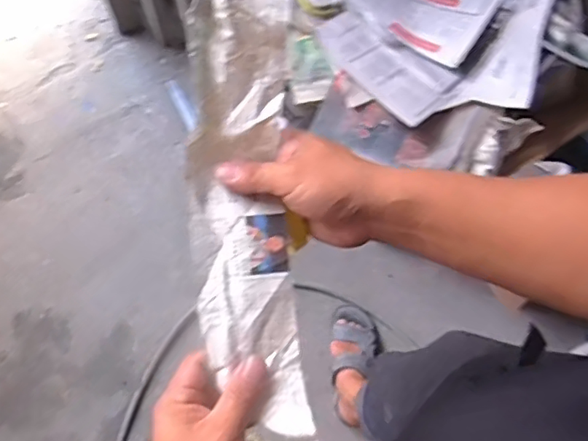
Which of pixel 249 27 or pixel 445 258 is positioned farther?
pixel 445 258

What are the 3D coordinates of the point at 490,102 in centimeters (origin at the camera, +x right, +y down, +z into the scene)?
(36.9, -22.3, 110.0)

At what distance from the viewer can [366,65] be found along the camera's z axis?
1128mm

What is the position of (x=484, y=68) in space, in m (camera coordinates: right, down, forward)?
(0.361, -0.290, 1.108)

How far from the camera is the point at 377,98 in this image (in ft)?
3.523

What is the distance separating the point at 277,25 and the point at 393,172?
12.4cm

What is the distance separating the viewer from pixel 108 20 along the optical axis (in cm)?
159.3

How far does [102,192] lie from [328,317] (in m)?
0.660

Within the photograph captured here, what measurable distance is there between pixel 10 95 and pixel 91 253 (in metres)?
0.531

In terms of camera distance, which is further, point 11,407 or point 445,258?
point 11,407

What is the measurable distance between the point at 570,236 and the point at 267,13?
0.774 feet

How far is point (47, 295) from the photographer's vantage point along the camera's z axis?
136.7 cm

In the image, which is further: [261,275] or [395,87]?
[395,87]

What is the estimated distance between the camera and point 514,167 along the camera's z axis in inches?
47.19

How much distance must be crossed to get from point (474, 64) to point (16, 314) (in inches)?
47.06

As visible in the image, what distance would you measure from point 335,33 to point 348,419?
2.697 feet

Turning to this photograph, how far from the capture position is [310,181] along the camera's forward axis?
37.8 cm

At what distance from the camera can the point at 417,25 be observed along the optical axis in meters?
1.158

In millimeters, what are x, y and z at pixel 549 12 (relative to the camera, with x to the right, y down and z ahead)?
(457, -375, 1058)

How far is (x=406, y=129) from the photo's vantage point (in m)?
1.088

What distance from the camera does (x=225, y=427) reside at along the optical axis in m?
0.355

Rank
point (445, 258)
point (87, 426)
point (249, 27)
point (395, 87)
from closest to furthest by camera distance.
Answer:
point (249, 27) → point (445, 258) → point (395, 87) → point (87, 426)

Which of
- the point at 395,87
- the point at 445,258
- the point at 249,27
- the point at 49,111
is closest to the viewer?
the point at 249,27
